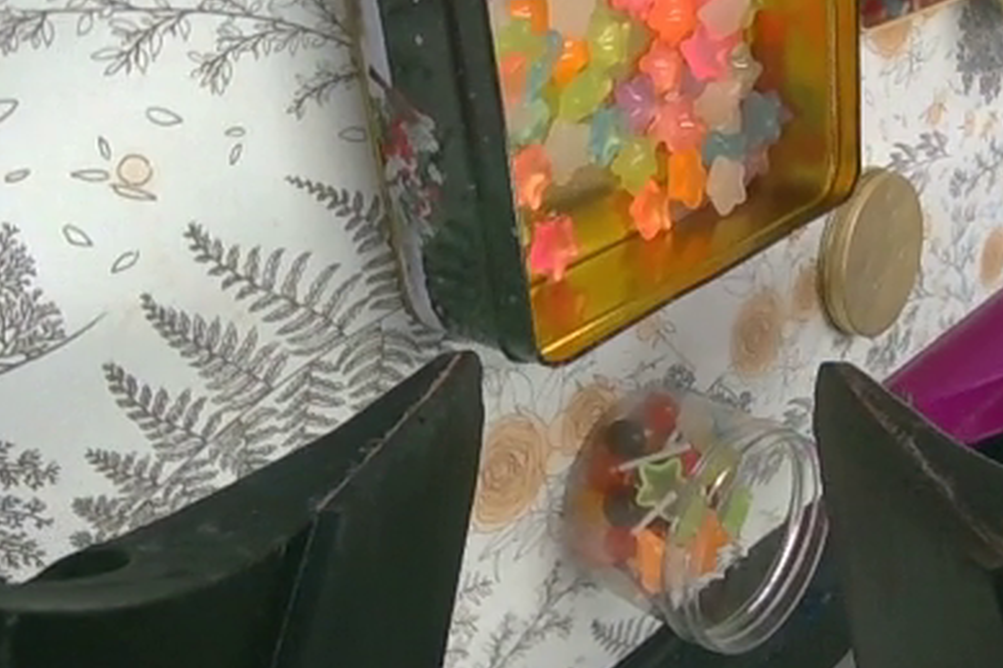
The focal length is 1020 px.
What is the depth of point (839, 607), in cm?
56.3
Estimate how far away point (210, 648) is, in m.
0.06
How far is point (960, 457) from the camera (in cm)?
10.3
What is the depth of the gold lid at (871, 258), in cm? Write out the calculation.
Actual size ~ 8.3 cm
Opposite edges: (871, 171), (871, 336)
Size in pixels = 336 - 171 = 165 px
Depth = focal length * actual size / size in pixels = 1020 * 8.3 / 165 = 51.3 cm
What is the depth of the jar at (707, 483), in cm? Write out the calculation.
Actual size ~ 7.7 cm
Opposite edges: (657, 612), (736, 410)
Size in pixels = sqrt((736 - 657)**2 + (612 - 410)**2) = 217 px
Depth = focal length * actual size / size in pixels = 1020 * 7.7 / 217 = 36.2 cm
